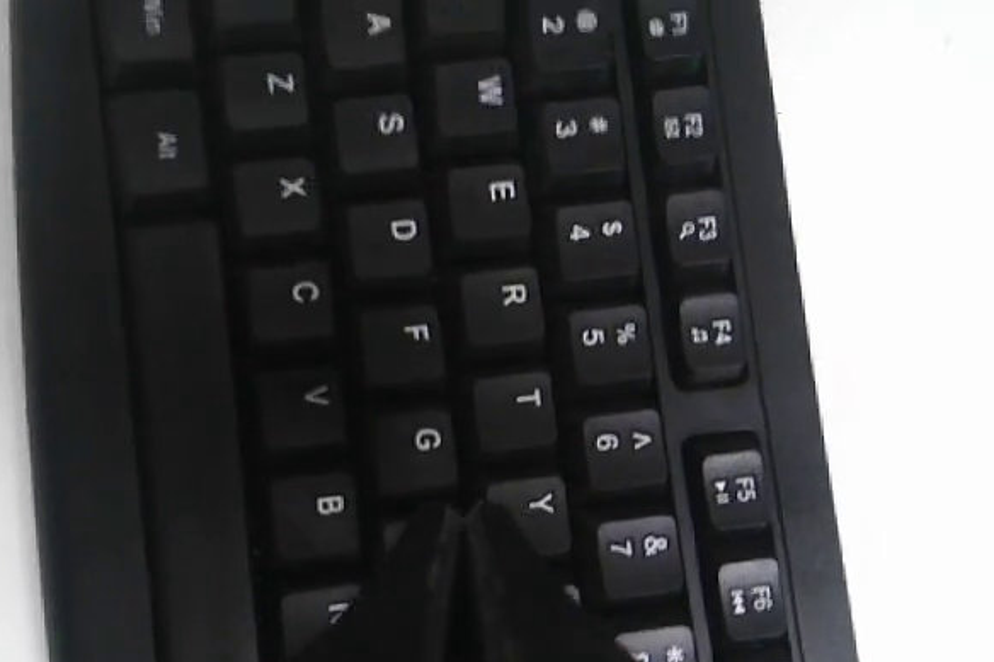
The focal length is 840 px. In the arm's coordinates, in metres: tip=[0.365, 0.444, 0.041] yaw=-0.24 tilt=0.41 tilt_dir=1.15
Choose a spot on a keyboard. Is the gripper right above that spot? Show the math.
Keyboard: pixel (370, 259)
Going straight down, the gripper lands at: (442, 571)
Error right in the picture ≈ -0.015 m
Error up in the picture ≈ 0.055 m
Picture right, in the arm's axes = (cos(yaw), sin(yaw)) = (cos(-0.24), sin(-0.24)) = (0.971, -0.238)
Picture up, in the arm's axes = (-sin(yaw), cos(yaw)) = (0.238, 0.971)
Move = error right * picture right + error up * picture up = -0.015 * (0.971, -0.238) + 0.055 * (0.238, 0.971) = (-0.001, 0.057) m
New position = tip + move = (0.365, 0.444) + (-0.001, 0.057) = (0.364, 0.501) m
Length of the move = sqrt((-0.001)^2 + 0.057^2) = 0.057 m
Lined up (within 0.02 m)? 0.057 >= 0.02, so no
